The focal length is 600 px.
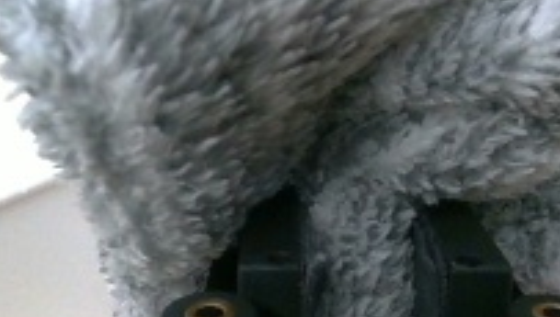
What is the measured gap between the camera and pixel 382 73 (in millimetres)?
78

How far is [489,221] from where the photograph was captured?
92 millimetres

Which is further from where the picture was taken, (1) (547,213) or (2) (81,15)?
(1) (547,213)

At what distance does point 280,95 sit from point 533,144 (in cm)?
3.4

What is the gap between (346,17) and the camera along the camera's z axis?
0.069 metres

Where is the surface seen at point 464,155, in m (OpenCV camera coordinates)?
(0.025, 0.000, 0.079)

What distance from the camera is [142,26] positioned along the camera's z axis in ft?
0.212

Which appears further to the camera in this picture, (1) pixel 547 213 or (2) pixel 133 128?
(1) pixel 547 213

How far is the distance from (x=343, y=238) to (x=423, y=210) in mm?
12

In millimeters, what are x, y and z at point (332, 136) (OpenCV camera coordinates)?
(7, -3, 85)

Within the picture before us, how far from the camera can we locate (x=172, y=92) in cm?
6.9

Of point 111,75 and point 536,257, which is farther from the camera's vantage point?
point 536,257

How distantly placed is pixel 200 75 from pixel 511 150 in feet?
0.138

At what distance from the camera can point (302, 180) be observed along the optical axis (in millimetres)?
87

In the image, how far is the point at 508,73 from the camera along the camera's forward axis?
0.237 feet

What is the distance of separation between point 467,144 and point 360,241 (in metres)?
0.019

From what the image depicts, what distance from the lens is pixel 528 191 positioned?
0.091 m

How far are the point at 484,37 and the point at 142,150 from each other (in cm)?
4.3

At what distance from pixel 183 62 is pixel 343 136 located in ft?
0.089

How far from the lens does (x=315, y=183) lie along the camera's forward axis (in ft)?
0.282

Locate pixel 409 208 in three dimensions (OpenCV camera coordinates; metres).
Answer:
(0.018, 0.007, 0.084)
